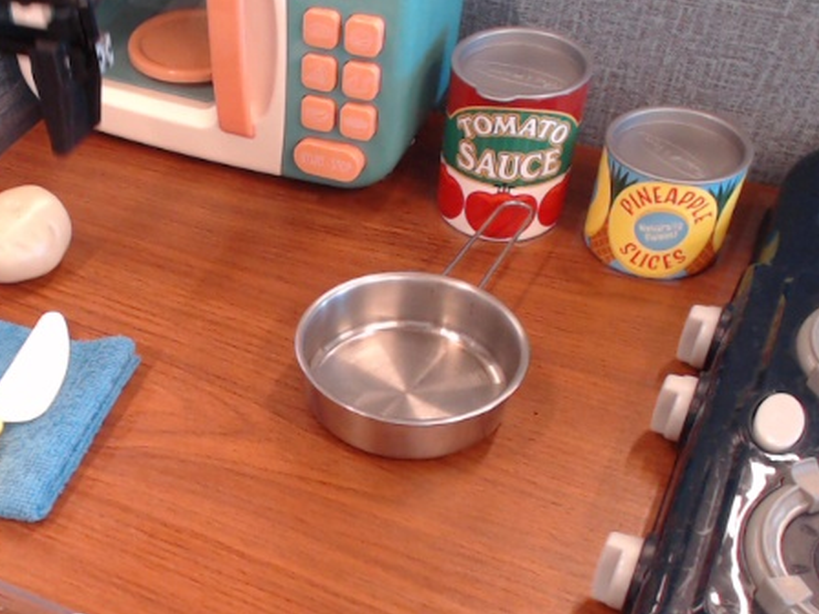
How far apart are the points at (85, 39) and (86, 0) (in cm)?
1.7
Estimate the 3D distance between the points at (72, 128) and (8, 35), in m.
0.04
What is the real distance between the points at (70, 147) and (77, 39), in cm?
4.4
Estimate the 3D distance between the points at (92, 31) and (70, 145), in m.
0.05
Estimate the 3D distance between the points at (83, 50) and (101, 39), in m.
0.008
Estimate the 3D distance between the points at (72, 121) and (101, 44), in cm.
3.4
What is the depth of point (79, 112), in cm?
46.0
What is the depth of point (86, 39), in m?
0.43
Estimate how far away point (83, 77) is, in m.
0.44
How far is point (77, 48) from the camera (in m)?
0.43
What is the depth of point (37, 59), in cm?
42.9
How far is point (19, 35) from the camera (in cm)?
43.8
